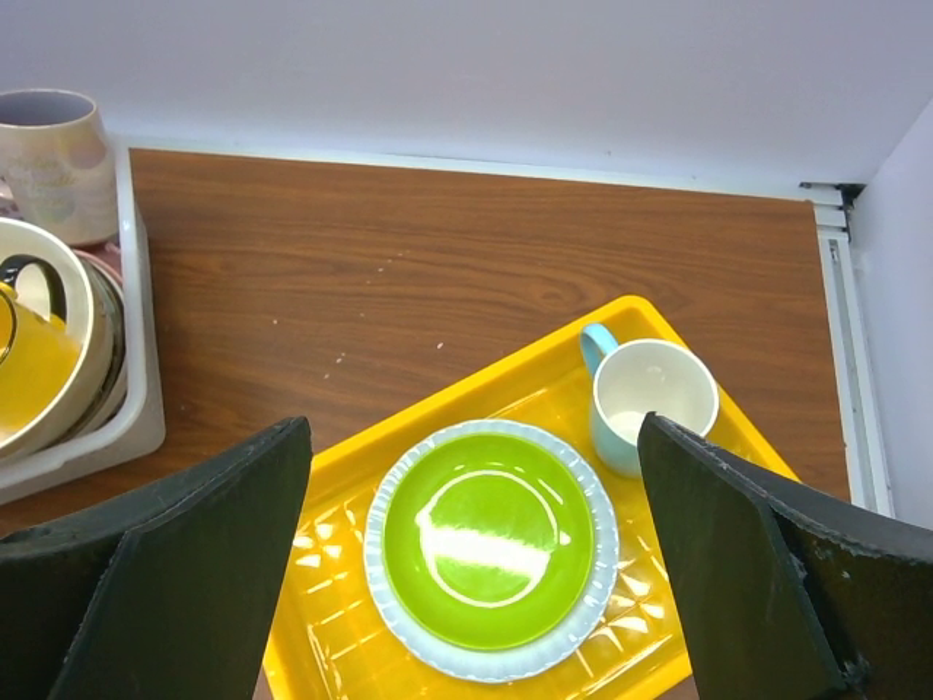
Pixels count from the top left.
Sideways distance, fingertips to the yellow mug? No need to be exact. Left: 297 millimetres.
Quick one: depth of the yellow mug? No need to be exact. 383 millimetres.
